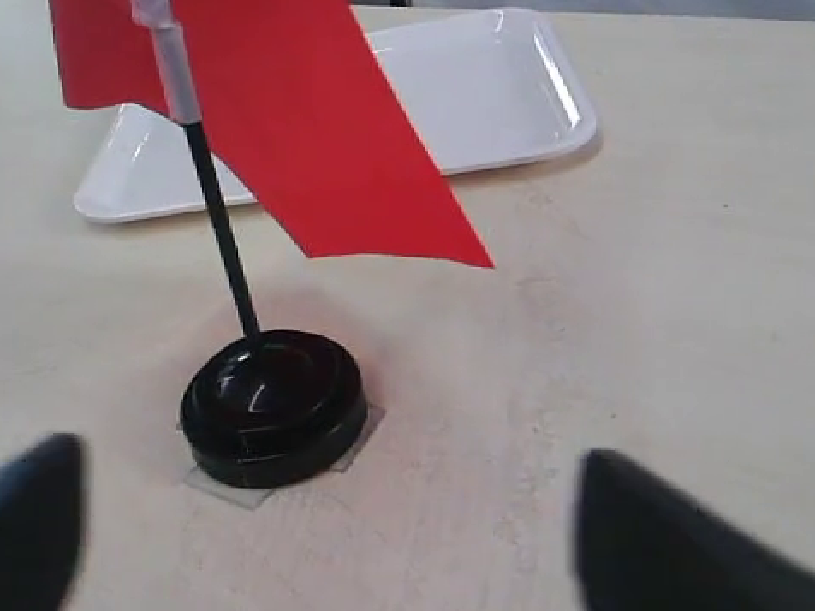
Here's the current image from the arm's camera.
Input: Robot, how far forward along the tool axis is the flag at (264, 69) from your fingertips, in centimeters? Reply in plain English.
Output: The forward distance from the fingertips along the gripper's pointing direction to the flag at (264, 69) is 14.5 centimeters.
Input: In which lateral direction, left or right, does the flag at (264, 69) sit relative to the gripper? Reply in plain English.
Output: To reach the flag at (264, 69), the hand has to go left.
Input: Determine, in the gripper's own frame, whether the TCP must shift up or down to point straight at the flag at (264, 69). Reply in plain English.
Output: In the gripper's frame, pointing straight at the flag at (264, 69) requires the gripper to move up.
